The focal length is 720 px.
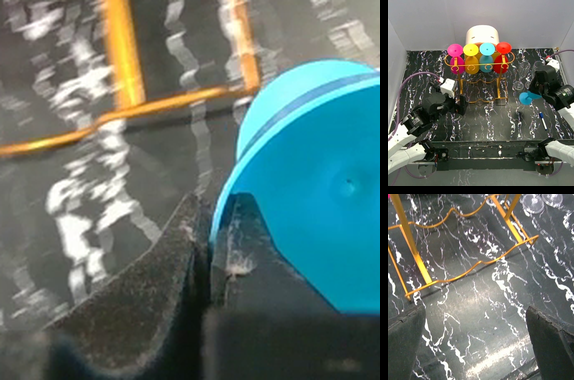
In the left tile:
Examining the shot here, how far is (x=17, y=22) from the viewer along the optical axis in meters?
0.468

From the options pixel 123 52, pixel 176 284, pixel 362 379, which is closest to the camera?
pixel 362 379

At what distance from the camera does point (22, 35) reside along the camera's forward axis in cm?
46.7

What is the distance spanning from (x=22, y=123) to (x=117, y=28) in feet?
0.357

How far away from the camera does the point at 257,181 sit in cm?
16.0

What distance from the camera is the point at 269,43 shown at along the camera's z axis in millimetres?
406

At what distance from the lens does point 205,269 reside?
0.347ft

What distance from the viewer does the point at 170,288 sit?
95mm

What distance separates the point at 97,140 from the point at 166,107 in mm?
57

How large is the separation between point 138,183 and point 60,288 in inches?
3.39

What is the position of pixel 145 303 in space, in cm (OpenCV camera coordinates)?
(-0.5, 1.4, 9.0)

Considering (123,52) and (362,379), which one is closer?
(362,379)

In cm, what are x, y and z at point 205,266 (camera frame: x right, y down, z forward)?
(0.2, 1.1, 10.6)

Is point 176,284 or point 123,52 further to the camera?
point 123,52

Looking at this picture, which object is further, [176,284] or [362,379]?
[176,284]

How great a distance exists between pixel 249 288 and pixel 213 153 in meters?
0.333

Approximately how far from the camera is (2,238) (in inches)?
19.02

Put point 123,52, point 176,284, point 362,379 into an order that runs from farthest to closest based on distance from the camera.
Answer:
1. point 123,52
2. point 176,284
3. point 362,379

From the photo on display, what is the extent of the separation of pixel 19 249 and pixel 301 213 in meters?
0.337

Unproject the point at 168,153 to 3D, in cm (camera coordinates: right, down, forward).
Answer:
(-1.2, -2.2, 43.5)

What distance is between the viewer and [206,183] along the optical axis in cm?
42.7

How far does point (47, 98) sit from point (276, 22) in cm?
15.6

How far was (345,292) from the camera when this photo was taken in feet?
0.581
